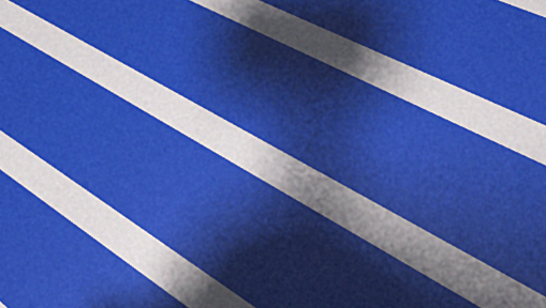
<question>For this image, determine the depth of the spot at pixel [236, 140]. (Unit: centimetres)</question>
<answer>around 15.5 cm</answer>
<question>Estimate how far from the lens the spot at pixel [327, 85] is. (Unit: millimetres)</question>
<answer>around 158 mm</answer>
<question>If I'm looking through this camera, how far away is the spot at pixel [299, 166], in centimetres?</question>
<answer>around 15.0 cm</answer>
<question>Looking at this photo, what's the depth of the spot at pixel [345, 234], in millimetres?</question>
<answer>around 143 mm</answer>
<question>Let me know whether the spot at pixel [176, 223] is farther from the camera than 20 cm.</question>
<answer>nope</answer>
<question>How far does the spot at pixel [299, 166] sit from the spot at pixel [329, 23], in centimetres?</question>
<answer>around 5.1 cm</answer>
